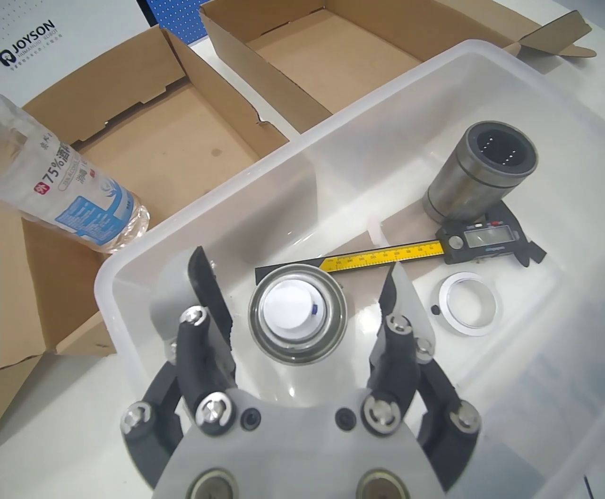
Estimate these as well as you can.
> Does the steel cylinder bearing measure less than 0.089 metres from side to side?
Yes
> Depth-wise, which is further back, the yellow digital caliper or the steel cylinder bearing?
The yellow digital caliper
